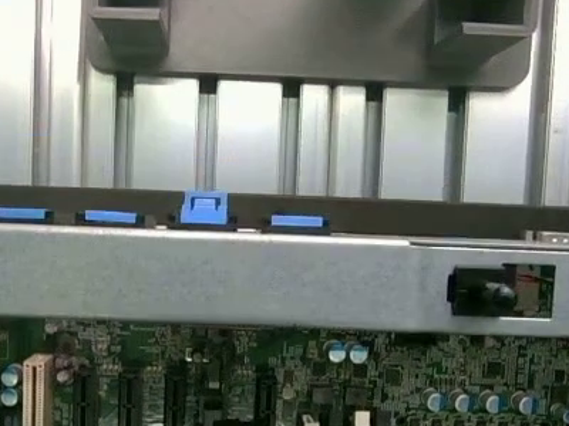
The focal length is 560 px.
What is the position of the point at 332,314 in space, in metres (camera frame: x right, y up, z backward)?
(0.008, -0.018, -0.102)

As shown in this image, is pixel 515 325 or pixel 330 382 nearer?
pixel 515 325

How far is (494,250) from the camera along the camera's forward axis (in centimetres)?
10.8

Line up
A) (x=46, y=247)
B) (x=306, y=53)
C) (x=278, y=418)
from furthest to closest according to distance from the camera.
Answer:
(x=306, y=53), (x=278, y=418), (x=46, y=247)

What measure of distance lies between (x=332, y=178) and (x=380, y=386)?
10.1cm

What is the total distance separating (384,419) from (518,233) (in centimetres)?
10.4

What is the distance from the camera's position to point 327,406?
25.1 cm

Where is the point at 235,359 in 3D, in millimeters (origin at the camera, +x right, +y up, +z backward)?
(-22, -67, -248)

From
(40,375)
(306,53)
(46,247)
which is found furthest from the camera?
(306,53)

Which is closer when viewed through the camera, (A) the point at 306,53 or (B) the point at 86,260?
(B) the point at 86,260

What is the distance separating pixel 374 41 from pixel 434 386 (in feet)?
0.533

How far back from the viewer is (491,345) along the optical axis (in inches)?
9.92

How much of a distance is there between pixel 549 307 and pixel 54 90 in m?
0.234

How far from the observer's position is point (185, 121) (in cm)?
27.0

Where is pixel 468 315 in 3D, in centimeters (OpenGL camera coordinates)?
(3.4, -1.9, -10.6)

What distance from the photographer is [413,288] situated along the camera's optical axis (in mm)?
104

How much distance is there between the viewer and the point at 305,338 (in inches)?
9.95

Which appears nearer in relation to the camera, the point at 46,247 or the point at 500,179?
the point at 46,247

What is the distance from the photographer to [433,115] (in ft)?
0.935

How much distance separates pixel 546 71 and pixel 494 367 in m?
0.144

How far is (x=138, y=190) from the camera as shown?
25.0 cm

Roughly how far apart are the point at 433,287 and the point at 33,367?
0.189 meters

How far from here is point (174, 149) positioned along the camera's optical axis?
269 millimetres
